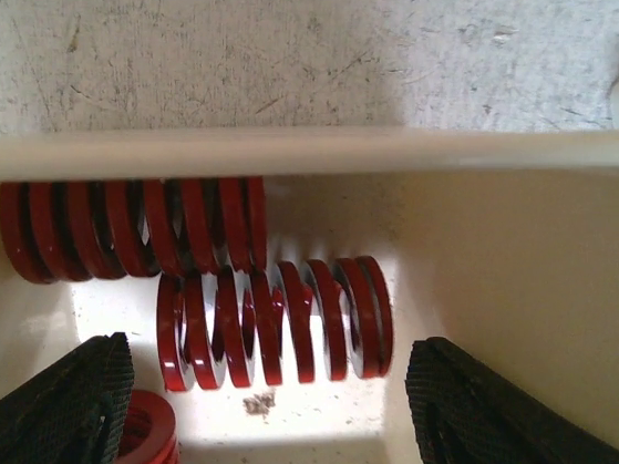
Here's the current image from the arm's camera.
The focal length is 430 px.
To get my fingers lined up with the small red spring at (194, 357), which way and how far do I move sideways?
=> 1.8 centimetres left to line up with the small red spring at (194, 357).
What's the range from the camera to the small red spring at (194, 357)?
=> I'd estimate 9.5 centimetres.
